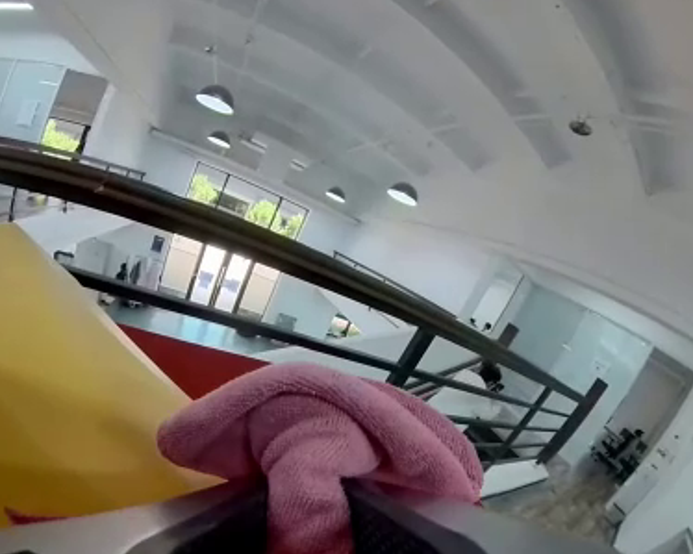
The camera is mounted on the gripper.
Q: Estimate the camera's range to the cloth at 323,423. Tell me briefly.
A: Looks like 0.09 m.
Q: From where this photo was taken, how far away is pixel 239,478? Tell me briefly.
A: About 0.08 m from the camera.
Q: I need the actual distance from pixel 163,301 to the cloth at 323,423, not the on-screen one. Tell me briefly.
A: About 0.64 m.
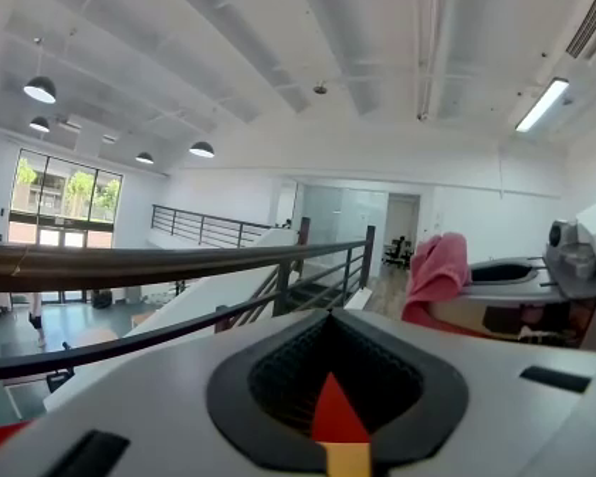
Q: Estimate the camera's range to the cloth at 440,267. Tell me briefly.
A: Looks like 0.13 m.
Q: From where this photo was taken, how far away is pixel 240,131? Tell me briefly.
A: About 4.94 m from the camera.
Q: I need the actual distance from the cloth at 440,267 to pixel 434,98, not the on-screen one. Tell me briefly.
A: About 3.95 m.
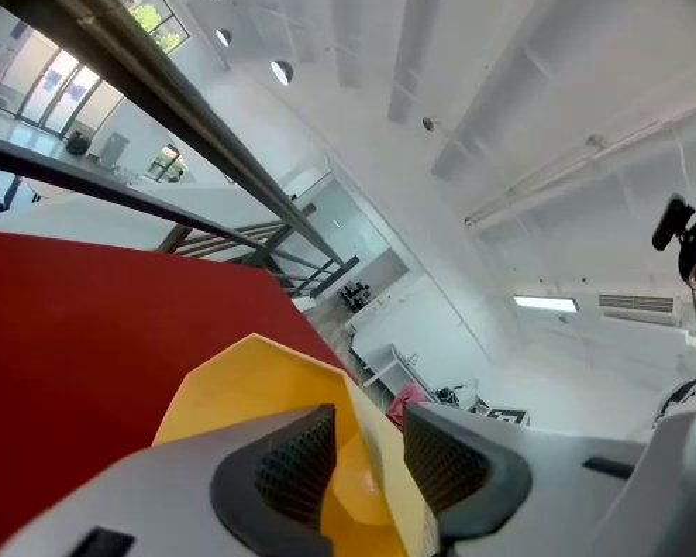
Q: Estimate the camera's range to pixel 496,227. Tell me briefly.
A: Looks like 3.41 m.
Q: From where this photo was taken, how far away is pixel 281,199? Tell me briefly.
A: About 0.74 m from the camera.
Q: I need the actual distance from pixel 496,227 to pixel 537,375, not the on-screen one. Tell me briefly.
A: About 2.96 m.
